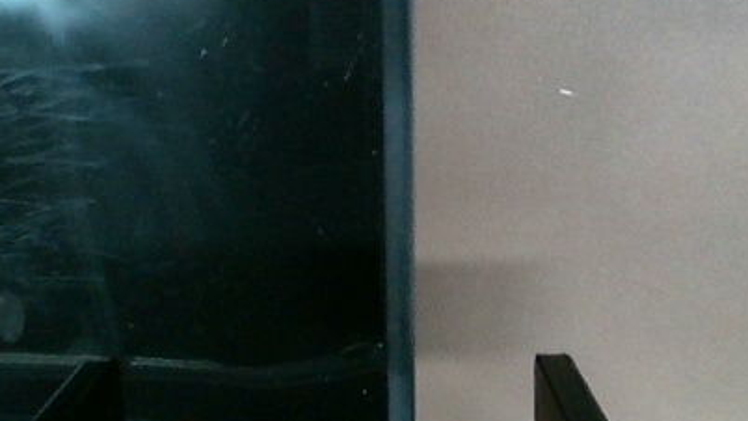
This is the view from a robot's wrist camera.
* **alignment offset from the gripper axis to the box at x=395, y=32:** 1.6 cm right; 7.6 cm up
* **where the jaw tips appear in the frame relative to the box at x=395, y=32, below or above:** below
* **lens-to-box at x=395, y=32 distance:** 18.4 cm
